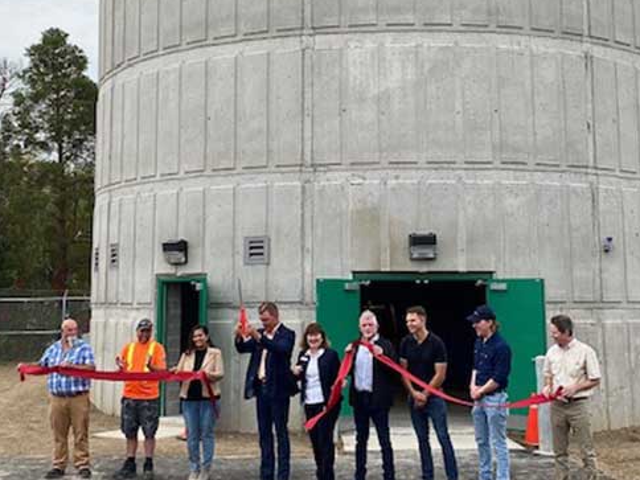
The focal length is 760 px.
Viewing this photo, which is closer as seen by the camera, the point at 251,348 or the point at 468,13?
the point at 251,348

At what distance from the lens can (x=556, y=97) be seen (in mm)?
12243

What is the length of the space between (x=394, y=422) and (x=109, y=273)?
19.1ft

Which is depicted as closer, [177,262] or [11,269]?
[177,262]

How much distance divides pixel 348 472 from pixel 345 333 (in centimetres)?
296

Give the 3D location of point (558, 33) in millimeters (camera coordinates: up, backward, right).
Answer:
(3350, -12449, 3880)

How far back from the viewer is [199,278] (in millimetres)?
12249

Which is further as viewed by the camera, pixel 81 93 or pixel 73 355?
pixel 81 93

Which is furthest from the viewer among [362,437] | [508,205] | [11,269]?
[11,269]

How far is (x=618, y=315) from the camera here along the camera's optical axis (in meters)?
12.2

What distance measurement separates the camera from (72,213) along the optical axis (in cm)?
3960

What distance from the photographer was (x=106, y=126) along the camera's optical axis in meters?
14.6

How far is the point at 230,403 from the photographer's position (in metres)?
11.9

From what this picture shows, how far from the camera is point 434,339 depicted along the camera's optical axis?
7.51 metres

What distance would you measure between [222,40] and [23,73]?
97.4 feet

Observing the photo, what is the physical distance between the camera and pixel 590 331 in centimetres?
1194

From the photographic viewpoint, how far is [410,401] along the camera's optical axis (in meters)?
7.50

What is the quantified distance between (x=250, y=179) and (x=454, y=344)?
307 inches

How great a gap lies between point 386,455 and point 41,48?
36943 mm

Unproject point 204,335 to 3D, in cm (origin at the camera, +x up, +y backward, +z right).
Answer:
(-105, -837, -128)

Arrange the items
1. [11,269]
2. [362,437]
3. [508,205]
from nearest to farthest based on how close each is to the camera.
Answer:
[362,437], [508,205], [11,269]

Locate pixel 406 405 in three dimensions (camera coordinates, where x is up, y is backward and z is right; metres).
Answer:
(-3.18, -14.55, 1.67)

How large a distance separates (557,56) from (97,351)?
9612mm
